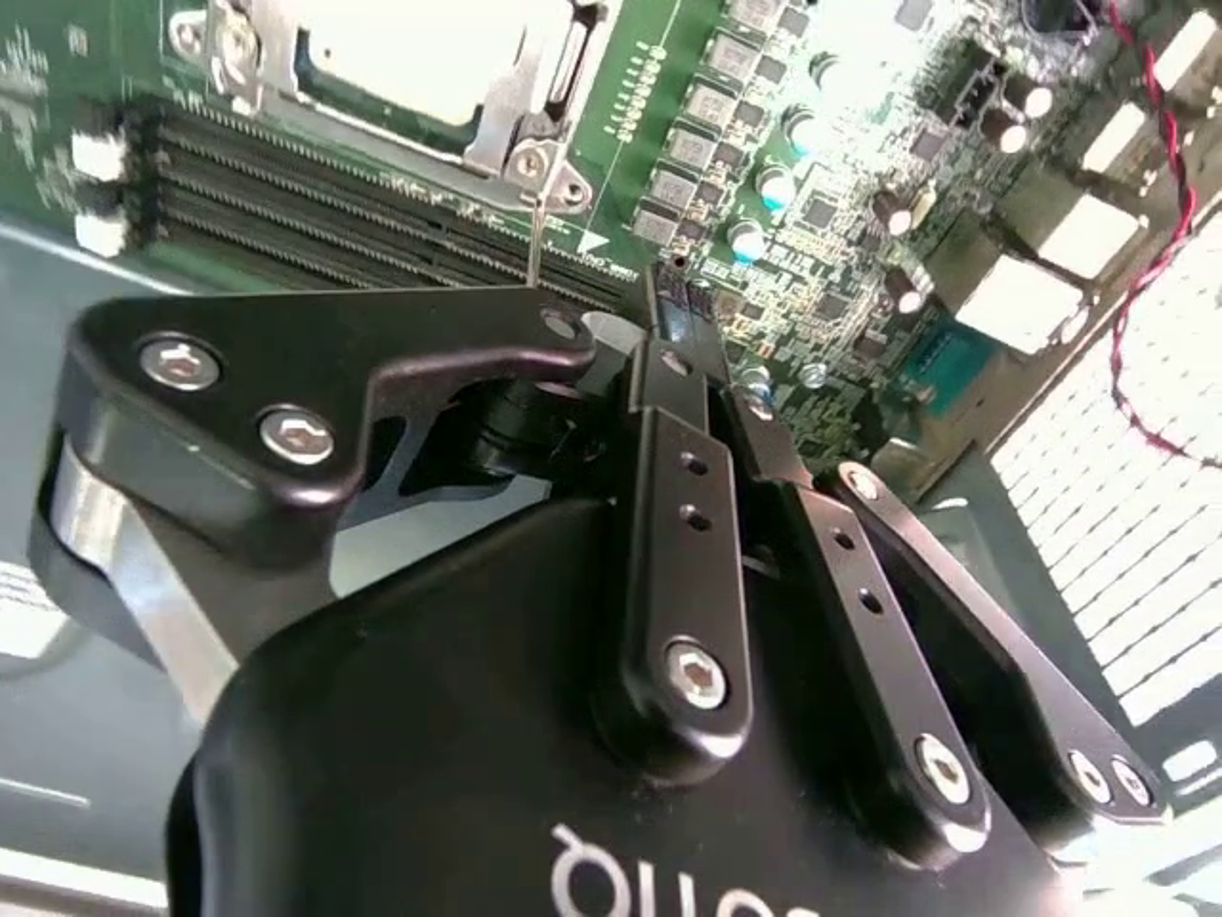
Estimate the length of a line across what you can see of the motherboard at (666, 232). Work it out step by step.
Real size ≈ 27.0 cm
Edges: (63, 232), (1142, 232)
Size in pixels = 1142 − 63 = 1079 px
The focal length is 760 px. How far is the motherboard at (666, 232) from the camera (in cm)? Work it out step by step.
Distance from the camera = focal length × real size / size in pixels = 760 × 27.0 / 1079 = 19.0 cm
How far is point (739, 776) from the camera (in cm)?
7.1
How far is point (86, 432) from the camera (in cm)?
7.0
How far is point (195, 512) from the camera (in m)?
0.071
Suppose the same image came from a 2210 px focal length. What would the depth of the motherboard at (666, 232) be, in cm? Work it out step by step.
Distance from the camera = focal length × real size / size in pixels = 2210 × 27.0 / 1079 = 55.3 cm
